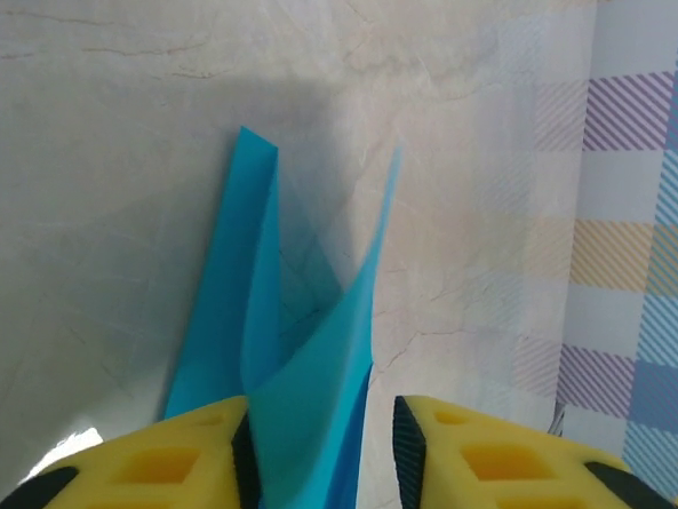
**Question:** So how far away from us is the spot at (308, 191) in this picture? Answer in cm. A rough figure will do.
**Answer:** The spot at (308, 191) sits about 14cm away.

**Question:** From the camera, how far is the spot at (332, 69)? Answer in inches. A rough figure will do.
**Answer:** About 6in.

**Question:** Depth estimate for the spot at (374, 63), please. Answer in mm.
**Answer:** Depth: 161mm.

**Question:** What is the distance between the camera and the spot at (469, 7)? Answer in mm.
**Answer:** I'd say 221mm.

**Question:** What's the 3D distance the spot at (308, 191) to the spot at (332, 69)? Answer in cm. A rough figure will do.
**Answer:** It comes to 4cm.

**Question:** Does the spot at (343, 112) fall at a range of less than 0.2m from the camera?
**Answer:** yes

